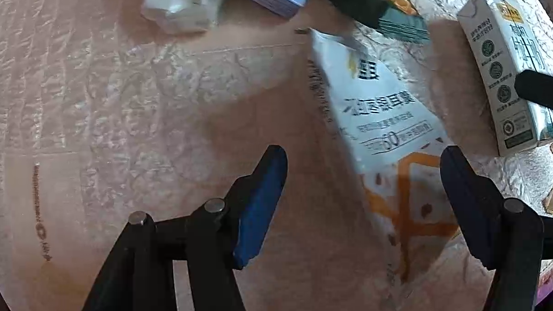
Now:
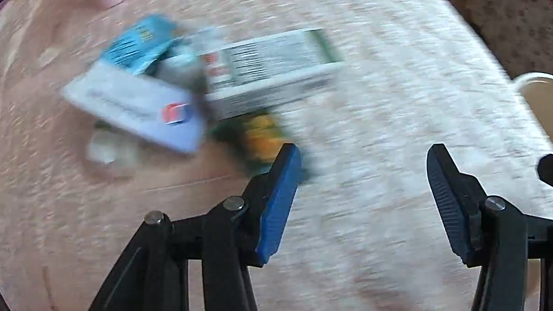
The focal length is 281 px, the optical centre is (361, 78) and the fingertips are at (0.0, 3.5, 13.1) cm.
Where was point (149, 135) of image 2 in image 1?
out of view
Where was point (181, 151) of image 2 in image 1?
[289, 3]
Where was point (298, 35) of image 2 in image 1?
out of view
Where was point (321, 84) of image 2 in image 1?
out of view
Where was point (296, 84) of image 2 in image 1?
out of view
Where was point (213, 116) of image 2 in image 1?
out of view
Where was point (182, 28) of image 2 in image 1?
out of view
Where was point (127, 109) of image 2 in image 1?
out of view
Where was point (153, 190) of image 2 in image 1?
[229, 50]
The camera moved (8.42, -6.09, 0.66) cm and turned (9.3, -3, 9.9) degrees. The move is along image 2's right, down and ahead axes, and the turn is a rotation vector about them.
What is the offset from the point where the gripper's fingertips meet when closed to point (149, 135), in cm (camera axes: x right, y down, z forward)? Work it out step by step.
Match in image 1: out of view, so can't triangulate
Depth ≈ 14.7 cm
Right of the camera ≈ -14.4 cm
Down from the camera ≈ 3.9 cm
From the fingertips = (right, down, depth) - fingertips = (-14.4, 3.9, 14.7) - (0.0, 3.5, 13.1) = (-14.4, 0.4, 1.6) cm
If I closed now, would that point be between the fingertips? no
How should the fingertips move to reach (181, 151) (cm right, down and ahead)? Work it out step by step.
Match in image 1: (289, 3)
Lens distortion: too large to triangulate
Depth ≈ 15.8 cm
Right of the camera ≈ -12.3 cm
Down from the camera ≈ 5.0 cm
From the fingertips = (right, down, depth) - fingertips = (-12.3, 5.0, 15.8) - (0.0, 3.5, 13.1) = (-12.3, 1.5, 2.7) cm
If I closed now, would that point be between the fingertips? no
